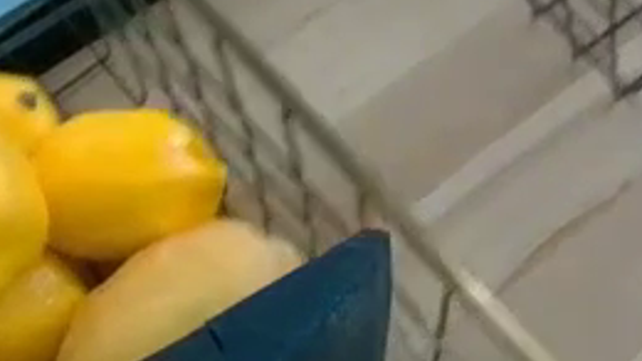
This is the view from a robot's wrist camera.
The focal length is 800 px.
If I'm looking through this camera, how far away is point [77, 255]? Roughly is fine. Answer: approx. 0.29 m
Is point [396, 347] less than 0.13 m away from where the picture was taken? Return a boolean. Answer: false
